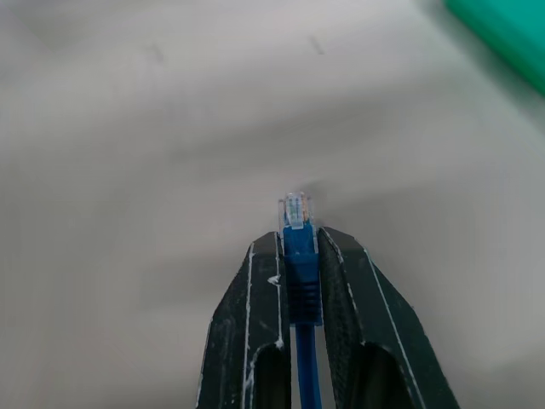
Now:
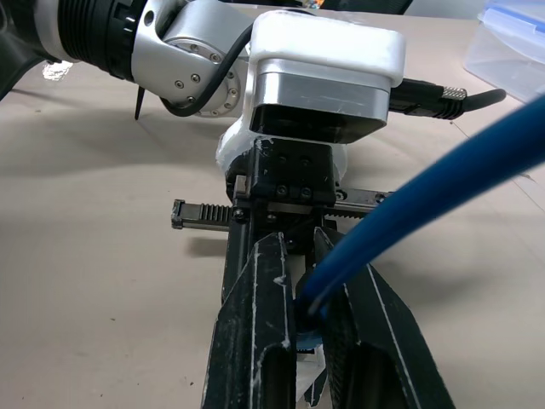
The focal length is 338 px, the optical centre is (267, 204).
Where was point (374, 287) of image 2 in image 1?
on the gripper
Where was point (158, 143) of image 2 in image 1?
out of view
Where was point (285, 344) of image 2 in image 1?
on the gripper
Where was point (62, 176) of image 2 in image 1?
out of view
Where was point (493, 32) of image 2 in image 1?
out of view
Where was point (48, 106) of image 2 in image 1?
out of view
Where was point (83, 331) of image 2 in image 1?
out of view
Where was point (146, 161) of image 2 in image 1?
out of view
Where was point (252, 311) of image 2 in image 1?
on the gripper
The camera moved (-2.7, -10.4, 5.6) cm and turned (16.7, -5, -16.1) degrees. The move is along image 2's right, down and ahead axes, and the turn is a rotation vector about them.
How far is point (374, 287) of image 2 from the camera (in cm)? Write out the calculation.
Match in image 1: it moves with the camera, so can't triangulate
Depth by eye ≈ 6.8 cm
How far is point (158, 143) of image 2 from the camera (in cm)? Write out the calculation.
Match in image 1: out of view, so can't triangulate
Depth by eye ≈ 22.8 cm
